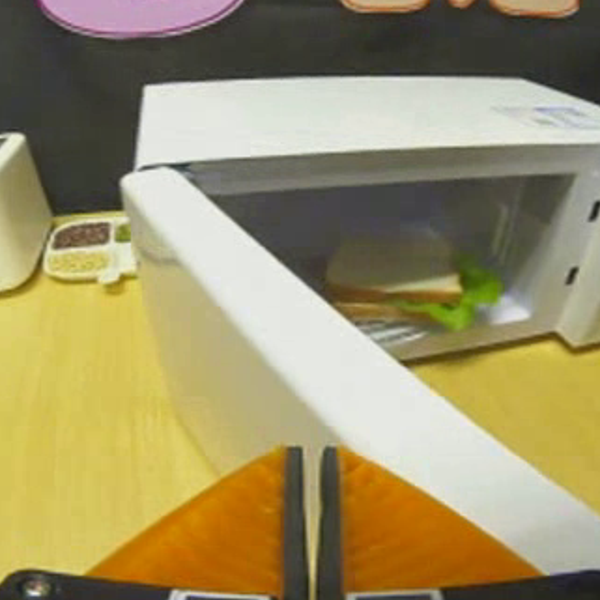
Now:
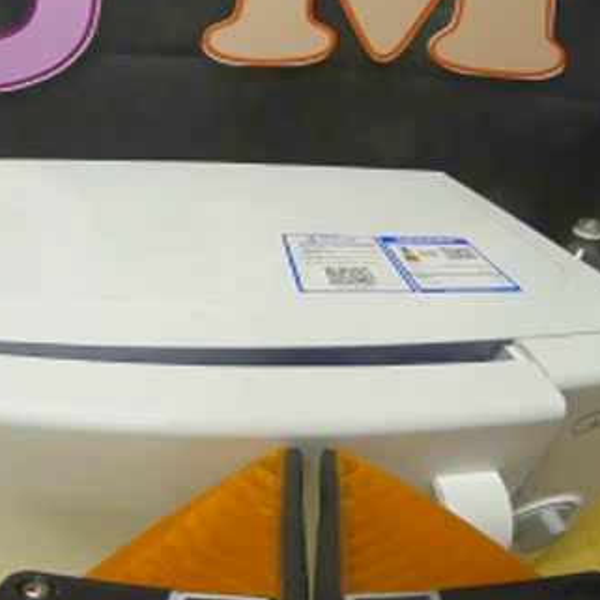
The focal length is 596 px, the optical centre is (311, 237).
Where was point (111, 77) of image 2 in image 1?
[256, 23]
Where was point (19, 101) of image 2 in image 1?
[177, 43]
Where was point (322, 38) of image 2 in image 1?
out of view
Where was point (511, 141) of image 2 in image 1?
[543, 59]
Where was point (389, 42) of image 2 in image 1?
out of view
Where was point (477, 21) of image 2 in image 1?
out of view
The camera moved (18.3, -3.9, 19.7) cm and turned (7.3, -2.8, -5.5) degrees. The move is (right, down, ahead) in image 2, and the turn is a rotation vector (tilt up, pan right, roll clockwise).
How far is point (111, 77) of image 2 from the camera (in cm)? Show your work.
In image 1: (256, 23)
Lens distortion: too large to triangulate
Depth by eye ≈ 51.0 cm
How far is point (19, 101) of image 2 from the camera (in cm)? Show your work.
In image 1: (177, 43)
Lens distortion: too large to triangulate
Depth by eye ≈ 51.3 cm
